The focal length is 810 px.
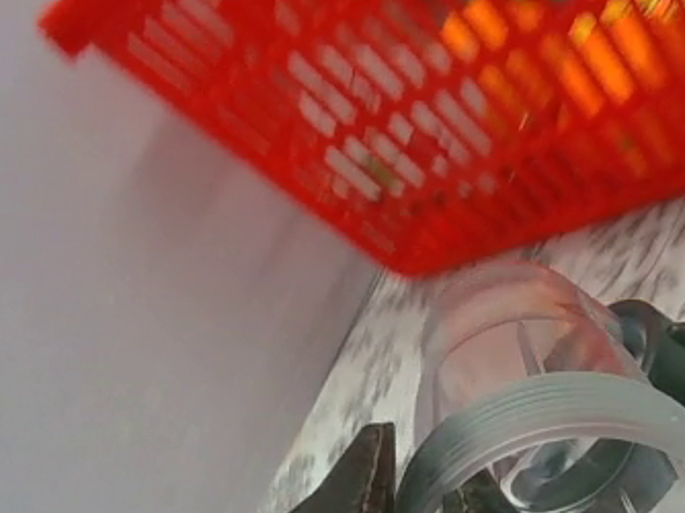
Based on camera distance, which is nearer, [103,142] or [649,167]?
[649,167]

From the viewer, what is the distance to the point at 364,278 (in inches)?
22.25

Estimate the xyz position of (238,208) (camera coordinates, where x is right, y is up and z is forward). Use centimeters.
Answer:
(-6.3, 2.8, 51.5)

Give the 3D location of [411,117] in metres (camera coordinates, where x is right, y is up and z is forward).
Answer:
(0.032, 0.063, 0.380)

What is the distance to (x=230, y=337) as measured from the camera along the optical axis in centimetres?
49.4

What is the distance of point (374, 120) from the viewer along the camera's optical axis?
0.388 metres

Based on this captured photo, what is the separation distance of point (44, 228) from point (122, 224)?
4.3cm

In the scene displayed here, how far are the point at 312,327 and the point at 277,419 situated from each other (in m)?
0.067

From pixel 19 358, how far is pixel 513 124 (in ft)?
0.880

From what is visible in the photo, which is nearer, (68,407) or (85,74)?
(68,407)

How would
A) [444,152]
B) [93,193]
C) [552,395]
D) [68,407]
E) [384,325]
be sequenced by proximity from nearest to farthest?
[552,395]
[444,152]
[68,407]
[93,193]
[384,325]

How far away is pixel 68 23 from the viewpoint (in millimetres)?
390

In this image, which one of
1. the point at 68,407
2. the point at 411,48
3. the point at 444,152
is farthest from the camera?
the point at 68,407

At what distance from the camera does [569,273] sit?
0.399 meters

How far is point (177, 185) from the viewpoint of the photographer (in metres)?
0.492

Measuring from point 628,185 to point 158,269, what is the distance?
10.31 inches

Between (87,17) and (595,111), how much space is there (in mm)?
229

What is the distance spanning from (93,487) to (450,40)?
0.286 metres

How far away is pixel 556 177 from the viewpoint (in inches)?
15.08

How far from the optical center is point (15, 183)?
43.6 cm

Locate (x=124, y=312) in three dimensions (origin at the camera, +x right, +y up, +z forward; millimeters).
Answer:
(-119, -32, 456)

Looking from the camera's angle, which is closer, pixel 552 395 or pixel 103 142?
pixel 552 395

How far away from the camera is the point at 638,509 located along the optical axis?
14.0cm
